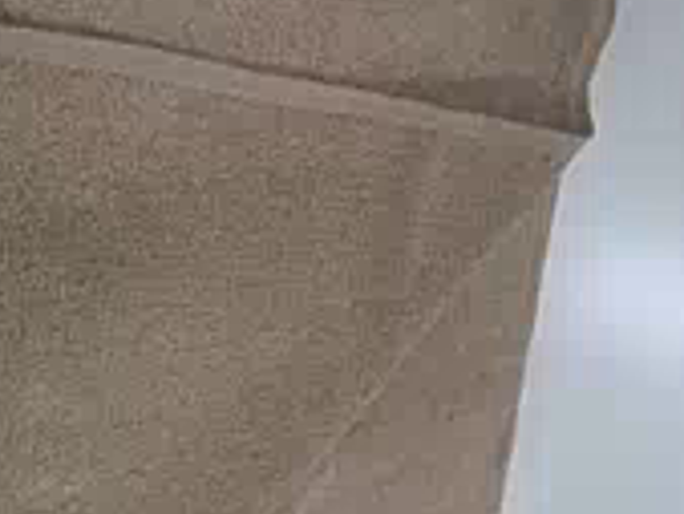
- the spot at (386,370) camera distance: 39 cm
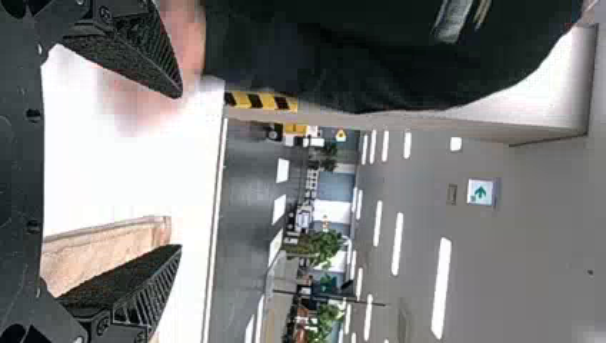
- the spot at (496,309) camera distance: 281 cm
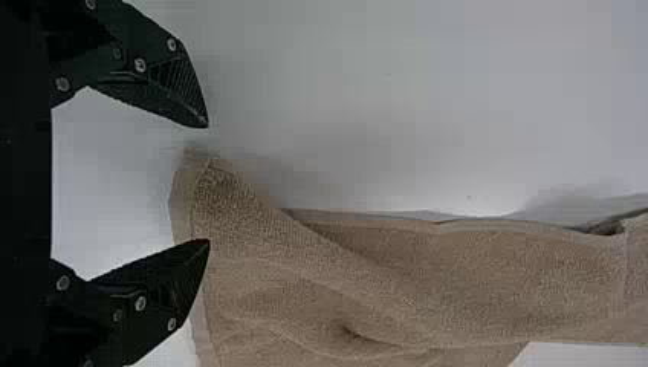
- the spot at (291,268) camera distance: 24 cm
